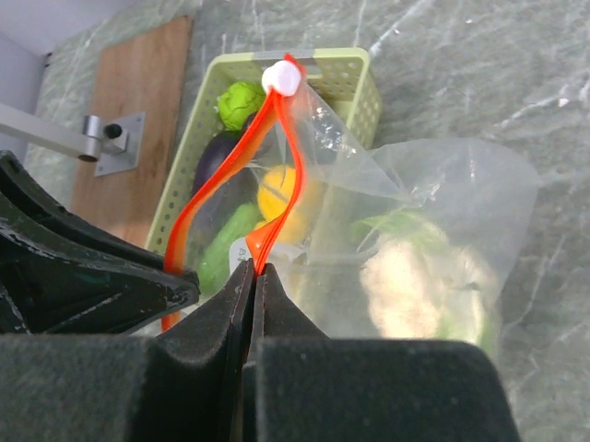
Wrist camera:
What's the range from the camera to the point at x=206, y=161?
around 46.2 centimeters
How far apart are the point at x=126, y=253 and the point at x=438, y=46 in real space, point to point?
around 39.9 centimeters
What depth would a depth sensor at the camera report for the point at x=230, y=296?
around 10.5 centimeters
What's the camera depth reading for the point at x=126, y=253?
around 21.0 centimeters
